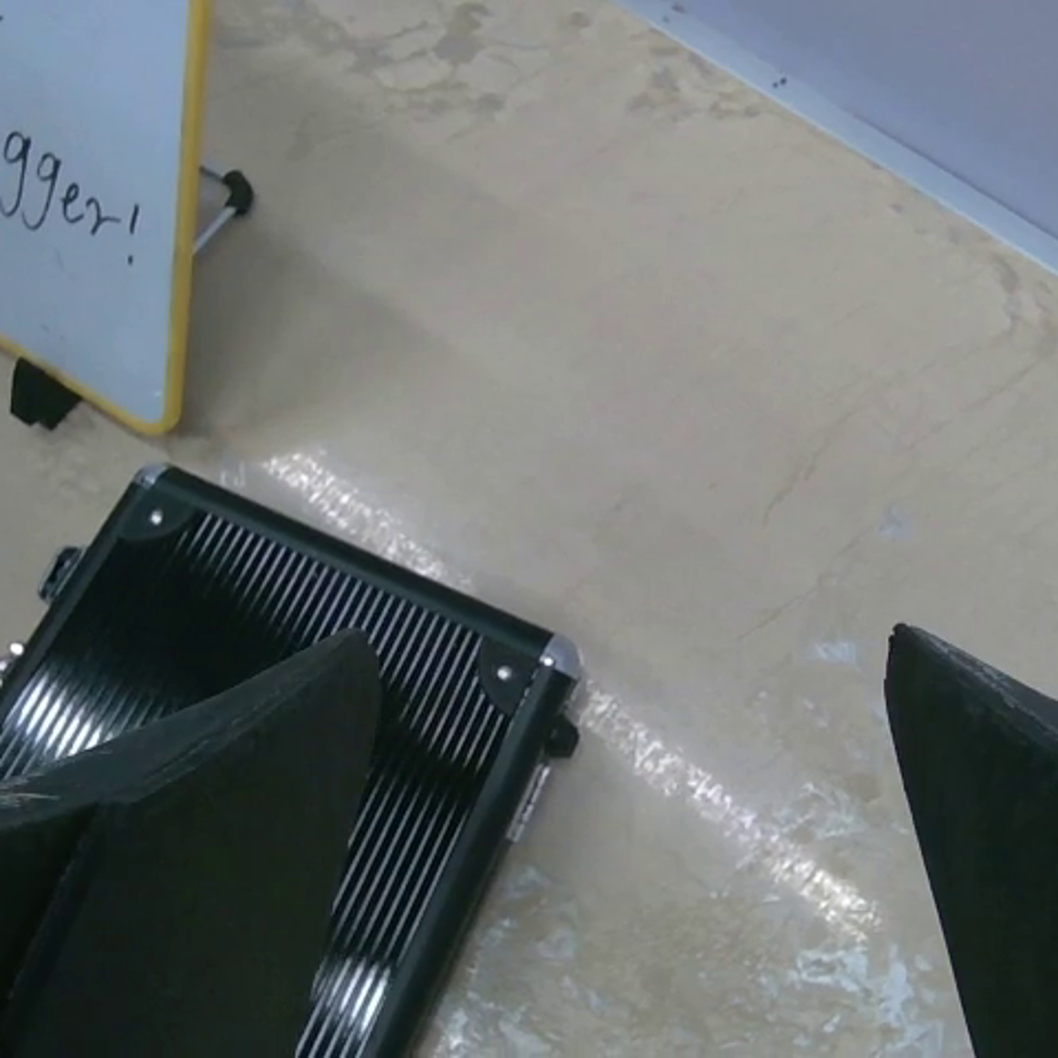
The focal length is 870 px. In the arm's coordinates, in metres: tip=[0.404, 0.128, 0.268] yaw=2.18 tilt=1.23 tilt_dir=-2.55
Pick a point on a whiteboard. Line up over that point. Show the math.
Whiteboard: at (56, 104)
Spot straight below the gripper: (620, 777)
Offset right in the image: about -0.227 m
Offset up in the image: about 0.249 m
Image right, in the arm's axes = (cos(yaw), sin(yaw)) = (cos(2.18), sin(2.18)) = (-0.572, 0.820)
Image up, in the arm's axes = (-sin(yaw), cos(yaw)) = (-0.820, -0.572)
Move = offset right * image right + offset up * image up = -0.227 * (-0.572, 0.820) + 0.249 * (-0.820, -0.572) = (-0.074, -0.329) m
New position = tip + move = (0.404, 0.128) + (-0.074, -0.329) = (0.330, -0.201) m
Distance to move = sqrt((-0.074)^2 + (-0.329)^2) = 0.337 m
Lined up to begin with (within 0.02 m)? 0.337 >= 0.02, so no
